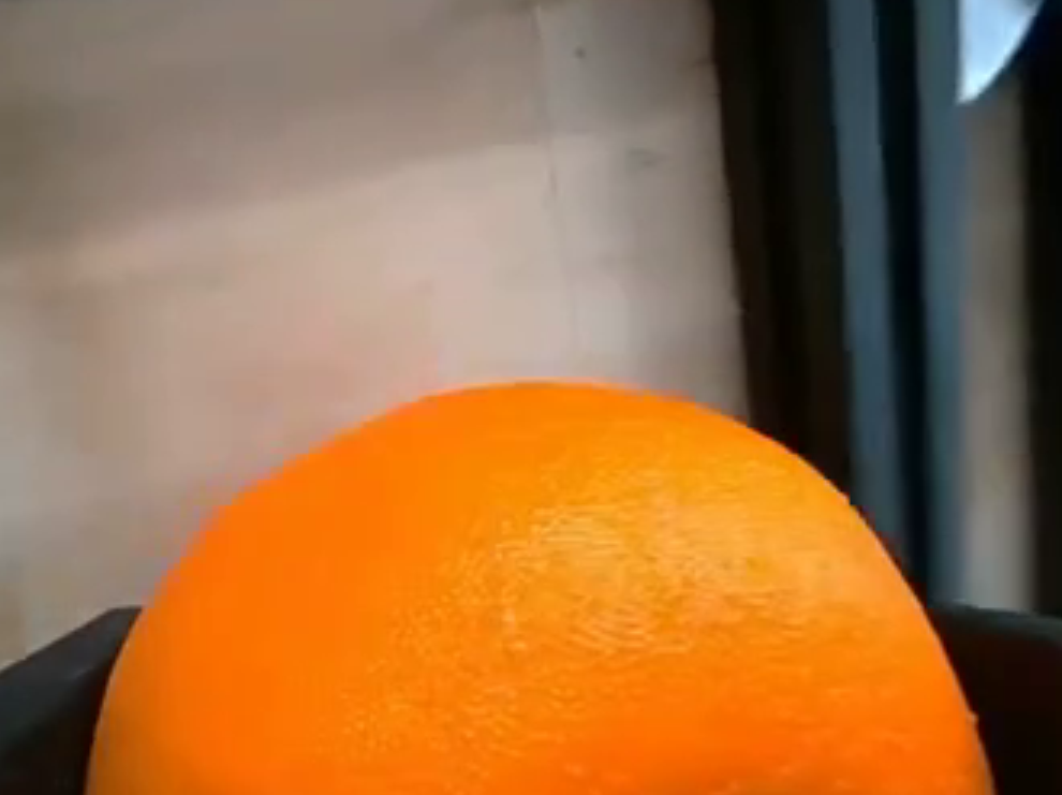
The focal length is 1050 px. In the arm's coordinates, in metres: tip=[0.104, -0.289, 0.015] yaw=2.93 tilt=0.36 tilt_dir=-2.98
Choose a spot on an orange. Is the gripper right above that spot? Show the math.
Orange: at (545, 729)
Spot straight below the gripper: (507, 642)
Gap right in the image ≈ -0.013 m (measured in the arm's xy plane; from this camera angle, the point appears right of the landing spot)
Gap up in the image ≈ 0.010 m (measured in the arm's xy plane; from this camera angle, the point appears below the landing spot)
Image right, in the arm's axes = (cos(yaw), sin(yaw)) = (cos(2.93), sin(2.93)) = (-0.978, 0.210)
Image up, in the arm's axes = (-sin(yaw), cos(yaw)) = (-0.210, -0.978)
Move = gap right × image right + gap up × image up = -0.013 × (-0.978, 0.210) + 0.010 × (-0.210, -0.978) = (0.011, -0.013) m
Target = tip + move = (0.104, -0.289) + (0.011, -0.013) = (0.115, -0.302) m
Length of the move = √(0.011² + (-0.013)²) = 0.017 m
Lined up (within 0.02 m)? 0.017 < 0.02, so yes
